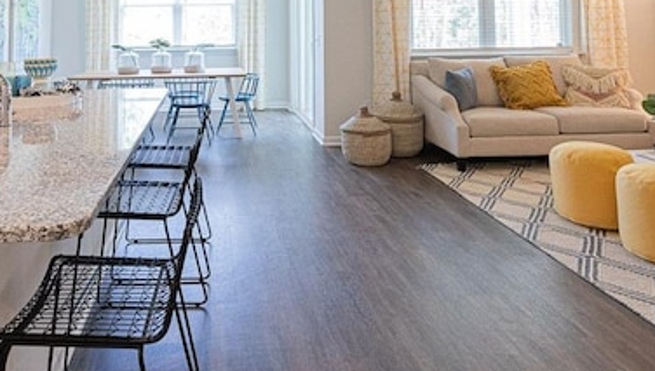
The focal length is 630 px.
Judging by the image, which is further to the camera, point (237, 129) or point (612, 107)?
point (237, 129)

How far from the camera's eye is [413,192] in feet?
16.4

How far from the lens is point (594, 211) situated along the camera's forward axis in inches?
148

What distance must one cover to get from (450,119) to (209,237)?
2790 millimetres

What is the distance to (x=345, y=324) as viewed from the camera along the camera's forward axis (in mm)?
2619

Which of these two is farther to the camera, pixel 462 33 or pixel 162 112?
pixel 162 112

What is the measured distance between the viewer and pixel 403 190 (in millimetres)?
5060

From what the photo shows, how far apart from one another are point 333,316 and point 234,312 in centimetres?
43

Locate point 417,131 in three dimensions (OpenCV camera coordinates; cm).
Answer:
(92, -55, 639)

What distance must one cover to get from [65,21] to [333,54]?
17.1ft

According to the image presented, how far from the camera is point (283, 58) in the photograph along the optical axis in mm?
10185

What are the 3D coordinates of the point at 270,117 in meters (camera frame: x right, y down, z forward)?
(-0.84, -1.03, 9.55)

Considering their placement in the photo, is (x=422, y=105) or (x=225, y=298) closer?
(x=225, y=298)

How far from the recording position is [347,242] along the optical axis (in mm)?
3727

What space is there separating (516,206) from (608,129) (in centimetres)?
180

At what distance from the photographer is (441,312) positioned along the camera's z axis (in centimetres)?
271

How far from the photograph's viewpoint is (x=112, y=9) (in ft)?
31.9

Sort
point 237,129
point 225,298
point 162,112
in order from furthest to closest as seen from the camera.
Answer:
point 162,112 → point 237,129 → point 225,298

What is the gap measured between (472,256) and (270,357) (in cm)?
148

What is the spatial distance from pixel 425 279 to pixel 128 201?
1448 millimetres

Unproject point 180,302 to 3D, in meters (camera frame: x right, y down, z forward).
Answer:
(-0.53, 0.42, 2.35)

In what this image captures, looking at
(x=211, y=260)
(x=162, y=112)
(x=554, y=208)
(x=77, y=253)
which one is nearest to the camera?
(x=77, y=253)

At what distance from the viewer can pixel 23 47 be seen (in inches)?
338
